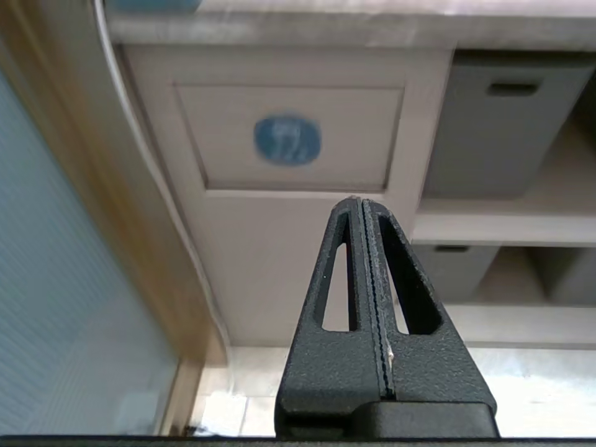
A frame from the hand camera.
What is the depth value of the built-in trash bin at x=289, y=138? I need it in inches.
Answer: 23.9 inches.
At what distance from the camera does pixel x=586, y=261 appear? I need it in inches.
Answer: 36.3 inches.
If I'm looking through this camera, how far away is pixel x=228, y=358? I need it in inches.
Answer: 41.6 inches.
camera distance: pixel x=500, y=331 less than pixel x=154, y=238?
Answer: Nope.
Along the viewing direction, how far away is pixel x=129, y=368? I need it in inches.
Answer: 29.7 inches.
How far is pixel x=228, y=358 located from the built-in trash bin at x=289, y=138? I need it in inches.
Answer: 26.6 inches.
